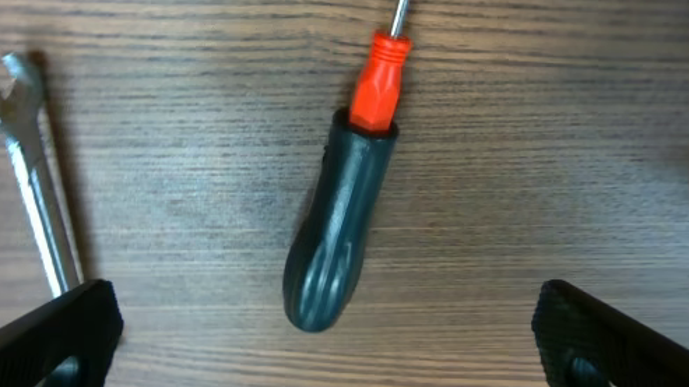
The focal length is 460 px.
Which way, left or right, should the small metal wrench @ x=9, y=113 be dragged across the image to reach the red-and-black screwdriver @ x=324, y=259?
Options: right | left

right

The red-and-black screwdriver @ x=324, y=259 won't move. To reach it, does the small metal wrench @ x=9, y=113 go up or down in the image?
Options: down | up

down

